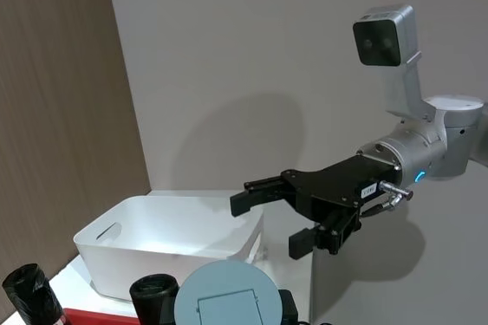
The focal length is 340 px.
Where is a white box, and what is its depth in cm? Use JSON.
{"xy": [171, 235], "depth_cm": 72.5}
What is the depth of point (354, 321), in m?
1.10
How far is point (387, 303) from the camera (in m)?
1.05
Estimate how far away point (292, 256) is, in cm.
24.9
